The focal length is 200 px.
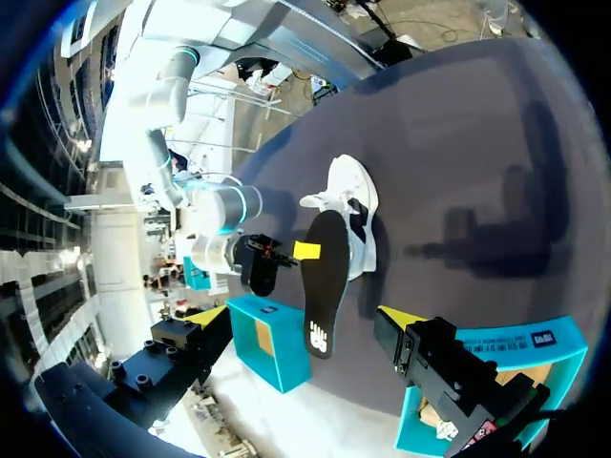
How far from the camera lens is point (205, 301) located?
13.189 feet

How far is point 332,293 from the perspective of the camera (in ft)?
0.94

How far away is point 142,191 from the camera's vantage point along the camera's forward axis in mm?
2959

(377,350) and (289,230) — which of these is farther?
(289,230)

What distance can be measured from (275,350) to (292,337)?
0.250ft

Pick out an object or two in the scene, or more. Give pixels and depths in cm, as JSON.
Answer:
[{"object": "insole", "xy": [326, 277], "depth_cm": 29.9}]

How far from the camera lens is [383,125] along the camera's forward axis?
16.04 inches

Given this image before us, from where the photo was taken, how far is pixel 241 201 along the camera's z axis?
0.49 meters

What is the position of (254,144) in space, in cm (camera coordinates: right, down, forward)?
(-62.2, -112.3, 231.7)

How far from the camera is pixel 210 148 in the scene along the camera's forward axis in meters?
3.18

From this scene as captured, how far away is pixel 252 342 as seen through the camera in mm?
863

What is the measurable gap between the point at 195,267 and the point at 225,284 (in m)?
0.30

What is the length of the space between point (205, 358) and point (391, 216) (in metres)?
0.43

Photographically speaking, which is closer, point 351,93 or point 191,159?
point 351,93

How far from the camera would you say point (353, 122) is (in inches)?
18.35

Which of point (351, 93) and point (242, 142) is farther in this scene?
point (242, 142)

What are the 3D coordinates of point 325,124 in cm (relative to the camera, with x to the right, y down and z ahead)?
(6.3, -32.5, 53.7)

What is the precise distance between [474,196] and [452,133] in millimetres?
137
